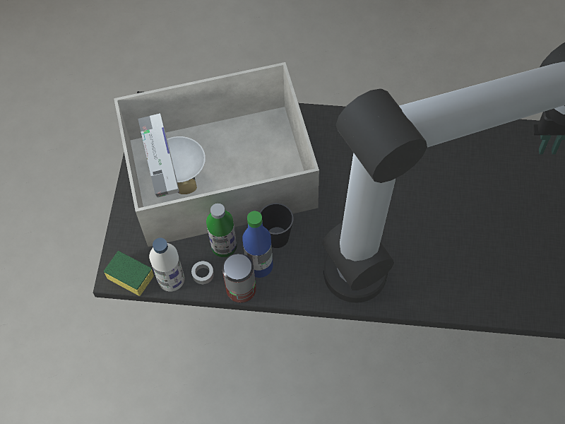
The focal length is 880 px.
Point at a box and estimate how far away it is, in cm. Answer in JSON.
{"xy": [158, 155], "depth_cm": 195.9}
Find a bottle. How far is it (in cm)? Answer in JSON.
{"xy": [221, 231], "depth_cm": 187.7}
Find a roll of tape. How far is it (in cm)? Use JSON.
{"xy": [199, 266], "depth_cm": 196.4}
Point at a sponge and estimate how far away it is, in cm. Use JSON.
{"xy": [128, 273], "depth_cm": 192.8}
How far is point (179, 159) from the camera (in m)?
2.047
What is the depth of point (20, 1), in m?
3.248
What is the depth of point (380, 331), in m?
2.615
